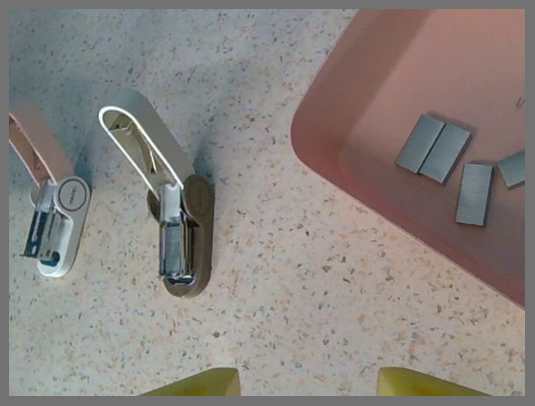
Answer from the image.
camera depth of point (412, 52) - 9.6 inches
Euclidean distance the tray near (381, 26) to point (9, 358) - 12.3 inches
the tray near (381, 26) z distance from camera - 8.9 inches
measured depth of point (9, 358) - 13.4 inches
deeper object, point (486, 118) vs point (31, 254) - point (31, 254)
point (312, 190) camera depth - 10.1 inches
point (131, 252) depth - 12.1 inches
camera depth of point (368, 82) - 9.6 inches
